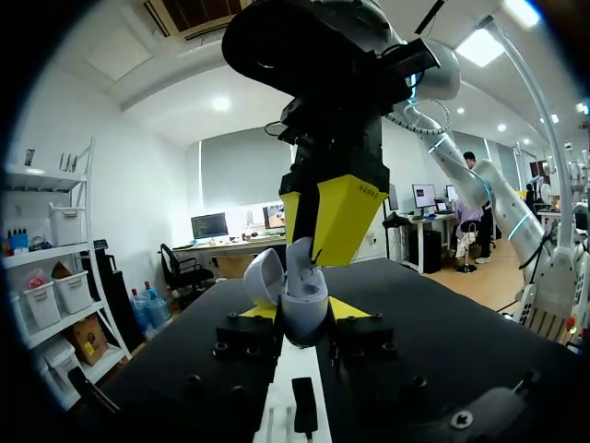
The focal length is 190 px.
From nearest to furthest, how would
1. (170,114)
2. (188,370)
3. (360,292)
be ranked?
1. (188,370)
2. (360,292)
3. (170,114)

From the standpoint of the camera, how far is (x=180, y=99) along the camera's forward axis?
62.01 inches

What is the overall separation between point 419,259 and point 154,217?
3.481 metres

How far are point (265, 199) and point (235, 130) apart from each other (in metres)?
1.282

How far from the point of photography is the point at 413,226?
242.3 cm

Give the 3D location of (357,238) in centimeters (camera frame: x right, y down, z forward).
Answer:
(2.3, 0.6, 8.1)

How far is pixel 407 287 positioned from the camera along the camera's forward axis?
1.376 feet

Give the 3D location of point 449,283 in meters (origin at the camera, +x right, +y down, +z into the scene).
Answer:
(1.557, 0.628, 1.587)

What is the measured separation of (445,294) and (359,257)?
258.6 cm

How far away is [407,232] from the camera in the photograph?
2.552 m

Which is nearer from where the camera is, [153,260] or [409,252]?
[153,260]

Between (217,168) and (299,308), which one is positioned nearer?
(299,308)

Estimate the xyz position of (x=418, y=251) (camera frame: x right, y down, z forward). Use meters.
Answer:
(1.516, 0.350, 2.257)

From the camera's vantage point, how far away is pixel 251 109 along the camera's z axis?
7.461 ft

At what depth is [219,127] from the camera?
8.356ft

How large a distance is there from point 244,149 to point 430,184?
9.731ft

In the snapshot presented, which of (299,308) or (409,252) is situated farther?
(409,252)

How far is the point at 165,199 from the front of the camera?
88.38 inches

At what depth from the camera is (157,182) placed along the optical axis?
2075mm

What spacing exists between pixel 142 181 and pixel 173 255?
1046 mm

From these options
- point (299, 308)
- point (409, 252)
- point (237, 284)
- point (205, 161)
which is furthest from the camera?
point (205, 161)

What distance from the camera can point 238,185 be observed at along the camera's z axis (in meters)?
2.801

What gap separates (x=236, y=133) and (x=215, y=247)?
1883mm
